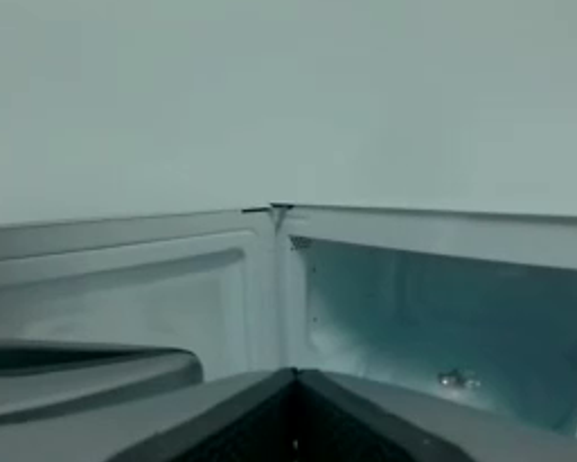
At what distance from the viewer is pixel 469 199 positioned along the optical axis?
54.1 centimetres

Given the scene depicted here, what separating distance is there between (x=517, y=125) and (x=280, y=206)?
0.418 metres

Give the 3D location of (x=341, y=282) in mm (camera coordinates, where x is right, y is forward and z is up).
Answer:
(71, 451, -70)

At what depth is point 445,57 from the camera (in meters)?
0.542

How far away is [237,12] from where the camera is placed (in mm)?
563

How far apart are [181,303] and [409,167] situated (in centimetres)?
50.2

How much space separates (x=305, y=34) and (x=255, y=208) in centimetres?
52.9

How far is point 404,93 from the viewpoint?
61.5 centimetres

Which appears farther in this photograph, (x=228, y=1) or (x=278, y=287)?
(x=228, y=1)

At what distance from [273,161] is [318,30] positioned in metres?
0.336

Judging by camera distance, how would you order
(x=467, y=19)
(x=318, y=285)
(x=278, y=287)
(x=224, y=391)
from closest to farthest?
(x=224, y=391) → (x=278, y=287) → (x=318, y=285) → (x=467, y=19)

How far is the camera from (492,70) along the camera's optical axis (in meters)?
0.481

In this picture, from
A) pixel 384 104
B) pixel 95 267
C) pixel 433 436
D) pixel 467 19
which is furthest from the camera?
pixel 384 104

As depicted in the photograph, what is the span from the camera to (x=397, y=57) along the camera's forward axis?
2.023ft

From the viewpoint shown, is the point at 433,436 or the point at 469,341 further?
the point at 469,341

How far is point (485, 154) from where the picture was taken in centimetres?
51.1

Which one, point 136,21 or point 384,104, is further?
point 384,104

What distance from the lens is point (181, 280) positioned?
292 mm

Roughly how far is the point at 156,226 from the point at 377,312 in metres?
0.373

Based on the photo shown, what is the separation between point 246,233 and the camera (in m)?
0.324

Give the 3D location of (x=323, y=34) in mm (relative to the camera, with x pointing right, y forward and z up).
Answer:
(78, 696, 446)

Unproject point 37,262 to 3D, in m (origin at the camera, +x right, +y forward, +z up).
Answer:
(-0.172, 0.205, -0.024)

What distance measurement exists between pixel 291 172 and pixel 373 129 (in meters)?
0.197
